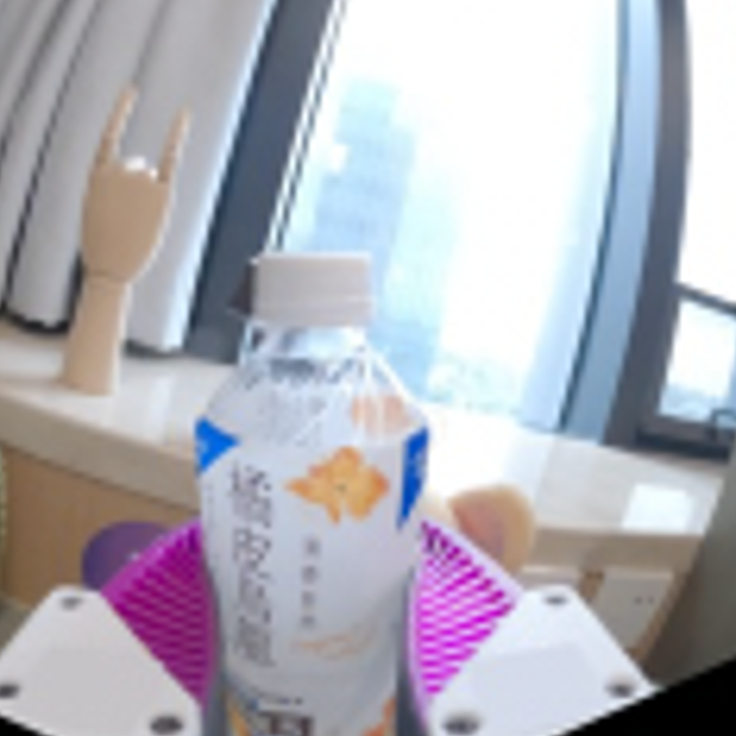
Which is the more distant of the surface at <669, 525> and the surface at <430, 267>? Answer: The surface at <430, 267> is the farther one.
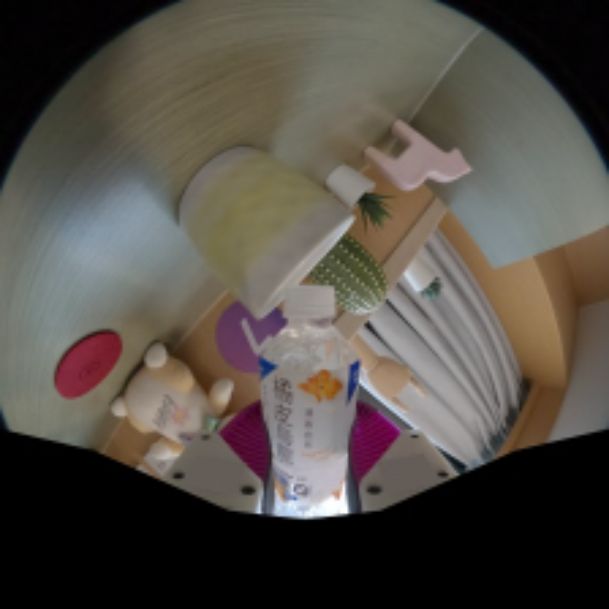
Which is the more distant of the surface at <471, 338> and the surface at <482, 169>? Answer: The surface at <471, 338> is the farther one.
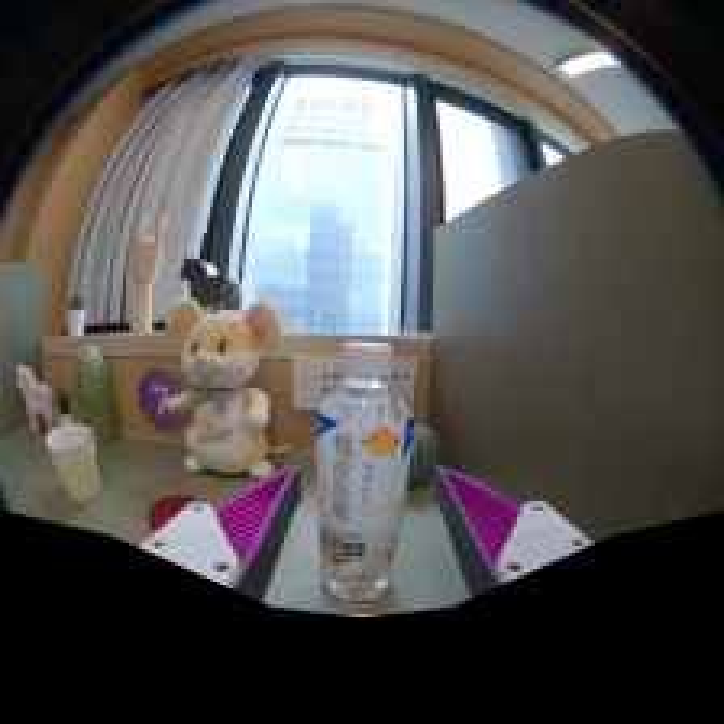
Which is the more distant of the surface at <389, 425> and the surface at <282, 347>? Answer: The surface at <282, 347> is the farther one.
